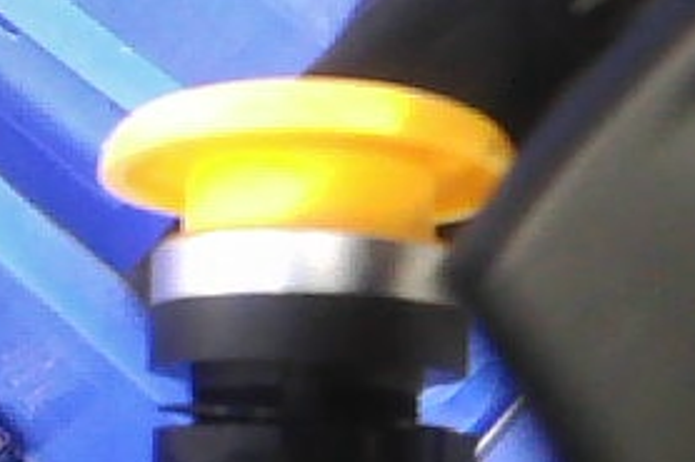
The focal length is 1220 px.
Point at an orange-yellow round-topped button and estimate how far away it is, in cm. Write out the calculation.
Pixel: (353, 156)
Edges: (304, 224), (308, 77)
Span in the image = √((308 − 304)² + (224 − 77)²) = 147 px
Real span ≈ 1.2 cm
Distance from the camera = focal length × real span / span in the image = 1220 × 1.2 / 147 = 10.0 cm
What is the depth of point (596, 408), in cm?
7.2
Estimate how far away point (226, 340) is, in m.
0.104
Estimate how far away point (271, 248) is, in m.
0.102
